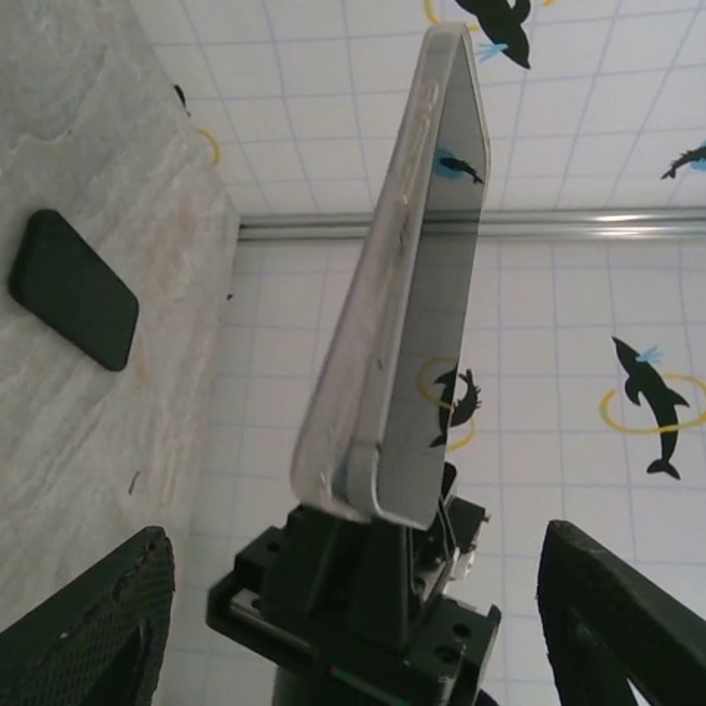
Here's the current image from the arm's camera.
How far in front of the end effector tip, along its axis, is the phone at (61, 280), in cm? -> around 32.6 cm
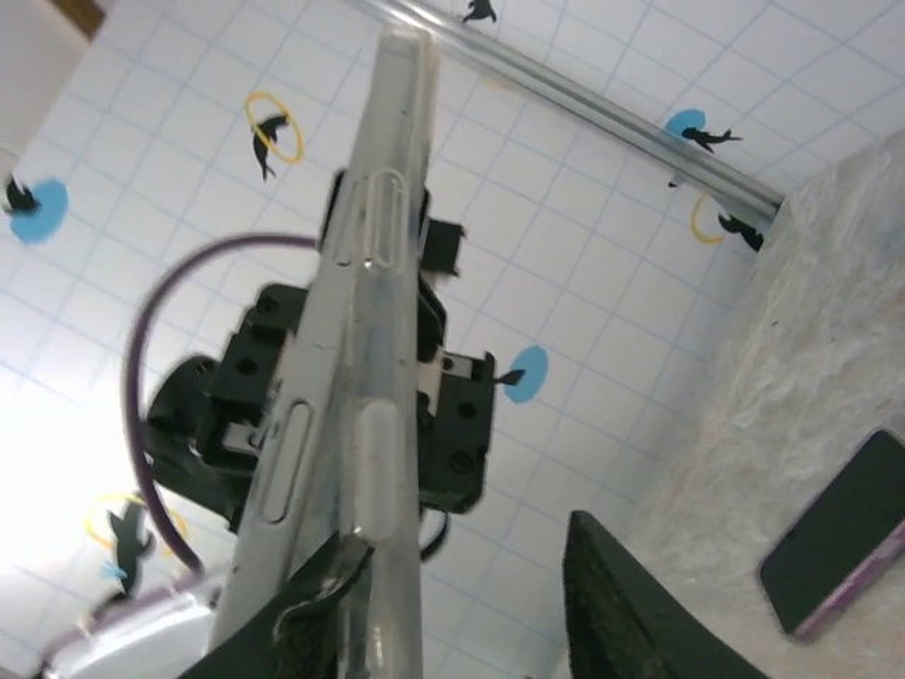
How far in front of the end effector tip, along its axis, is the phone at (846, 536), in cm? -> around 20.0 cm
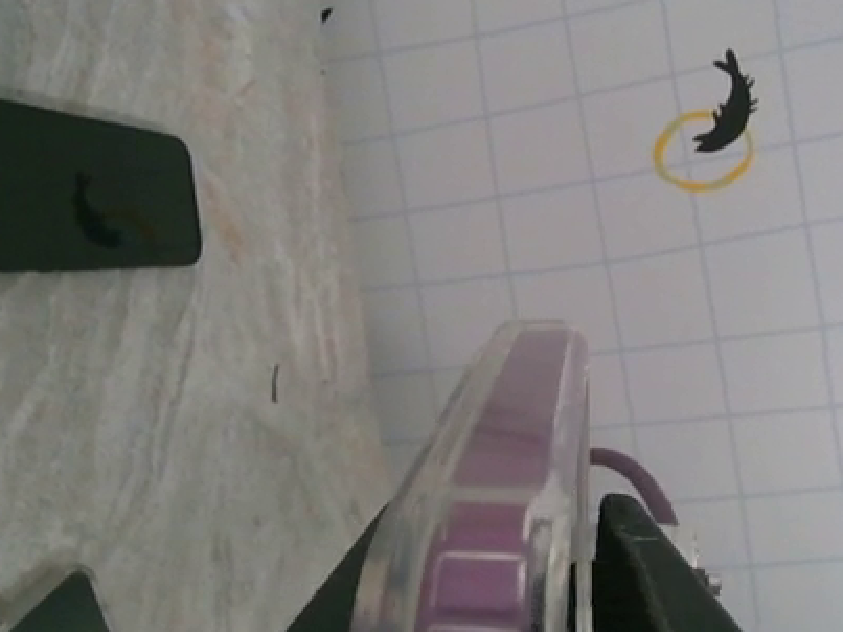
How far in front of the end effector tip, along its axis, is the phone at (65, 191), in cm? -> around 28.0 cm
